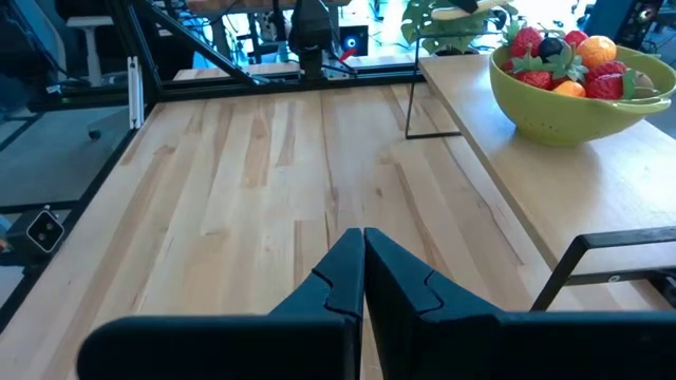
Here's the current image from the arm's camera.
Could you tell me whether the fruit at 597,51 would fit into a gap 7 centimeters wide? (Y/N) Y
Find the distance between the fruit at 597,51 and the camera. 28.9 centimeters
